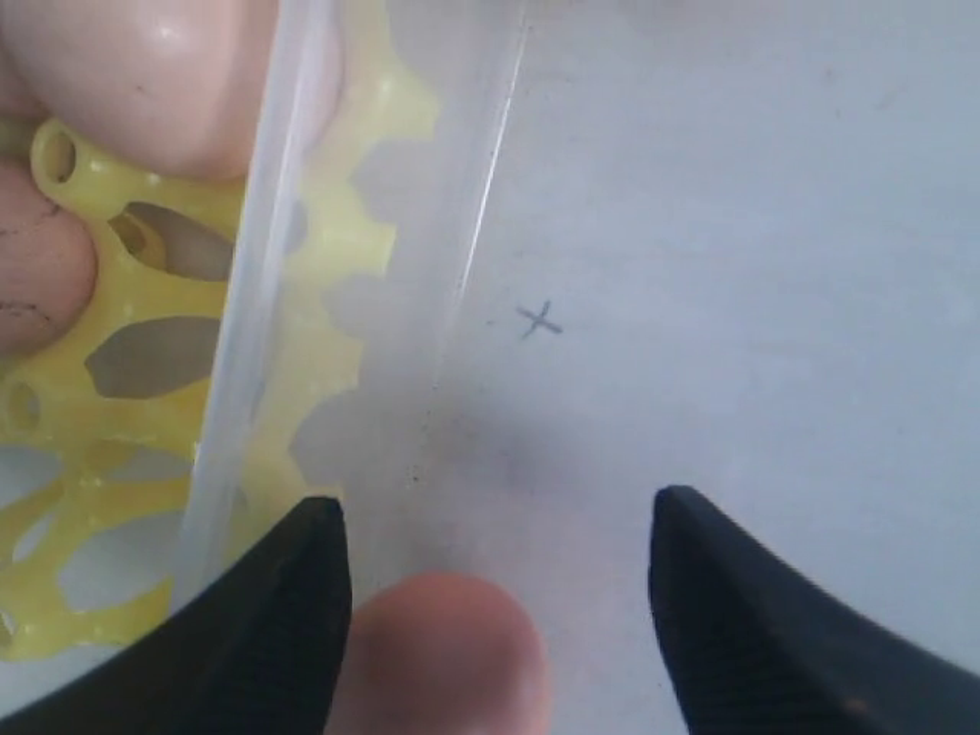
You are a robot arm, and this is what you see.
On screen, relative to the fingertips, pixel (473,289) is higher.
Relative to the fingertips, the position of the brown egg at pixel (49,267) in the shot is higher.
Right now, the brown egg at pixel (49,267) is 4.0 inches from the gripper tips.
